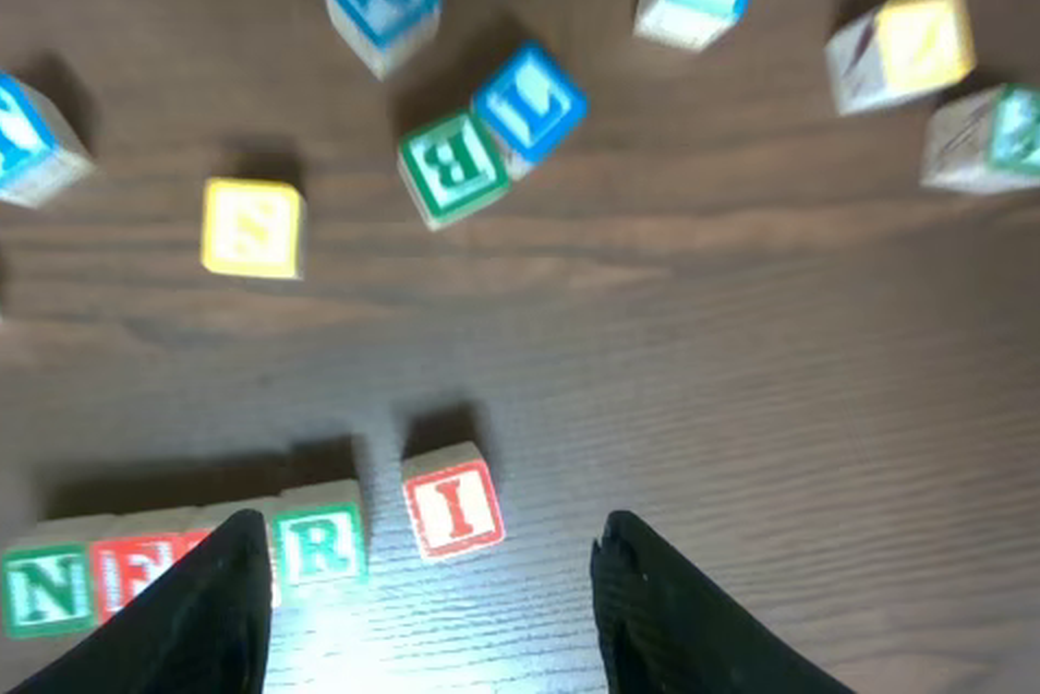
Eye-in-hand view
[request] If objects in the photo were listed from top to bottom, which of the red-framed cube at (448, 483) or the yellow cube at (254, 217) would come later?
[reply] the red-framed cube
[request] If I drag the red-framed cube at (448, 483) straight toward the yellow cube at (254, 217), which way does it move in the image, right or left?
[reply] left
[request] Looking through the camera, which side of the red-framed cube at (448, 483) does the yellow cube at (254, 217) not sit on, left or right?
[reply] right
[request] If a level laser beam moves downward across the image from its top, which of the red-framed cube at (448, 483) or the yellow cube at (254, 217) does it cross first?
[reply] the yellow cube
